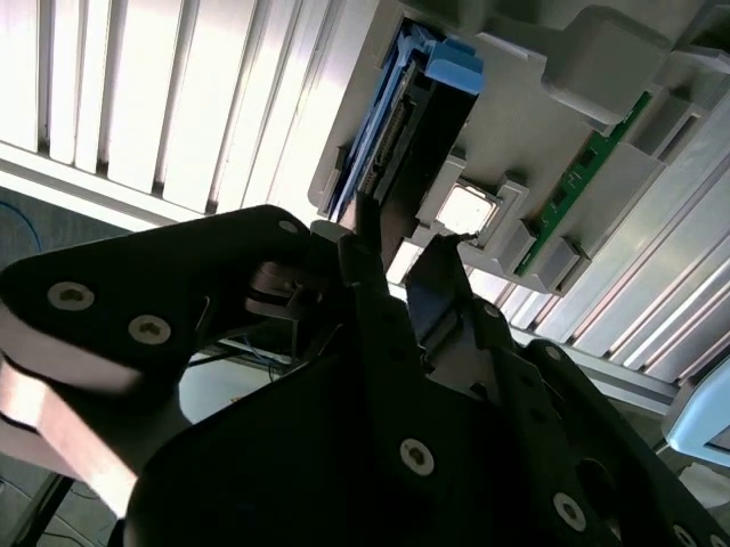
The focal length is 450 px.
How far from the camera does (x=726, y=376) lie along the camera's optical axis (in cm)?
35.2

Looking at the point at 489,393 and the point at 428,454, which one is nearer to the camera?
the point at 428,454

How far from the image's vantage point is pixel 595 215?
0.315 m

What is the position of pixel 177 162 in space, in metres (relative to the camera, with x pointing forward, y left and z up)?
(0.312, 0.129, 0.076)

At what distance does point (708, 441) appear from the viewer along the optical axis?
1.291 ft

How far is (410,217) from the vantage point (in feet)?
0.522

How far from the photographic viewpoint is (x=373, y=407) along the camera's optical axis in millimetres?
68

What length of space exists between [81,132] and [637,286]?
16.62 inches

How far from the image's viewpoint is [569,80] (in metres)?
0.142

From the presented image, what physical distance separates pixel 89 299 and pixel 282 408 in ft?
0.114

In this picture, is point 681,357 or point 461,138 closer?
point 461,138

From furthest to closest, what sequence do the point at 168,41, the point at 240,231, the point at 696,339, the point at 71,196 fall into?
the point at 696,339
the point at 71,196
the point at 168,41
the point at 240,231

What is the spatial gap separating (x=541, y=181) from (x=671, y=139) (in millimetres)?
76

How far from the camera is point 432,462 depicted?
64 millimetres

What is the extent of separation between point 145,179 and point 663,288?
1.316ft

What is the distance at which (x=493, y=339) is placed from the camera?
0.359 feet

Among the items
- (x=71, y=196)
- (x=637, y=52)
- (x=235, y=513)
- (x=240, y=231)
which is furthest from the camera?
(x=71, y=196)

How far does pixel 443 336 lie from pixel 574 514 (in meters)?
0.062

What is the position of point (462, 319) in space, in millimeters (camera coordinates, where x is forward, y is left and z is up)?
(120, -26, -13)

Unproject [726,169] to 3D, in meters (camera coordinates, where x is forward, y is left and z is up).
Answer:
(0.300, -0.244, 0.069)

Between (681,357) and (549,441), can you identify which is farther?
(681,357)

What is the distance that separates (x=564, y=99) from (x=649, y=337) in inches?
12.33

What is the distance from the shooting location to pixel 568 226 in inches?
12.58
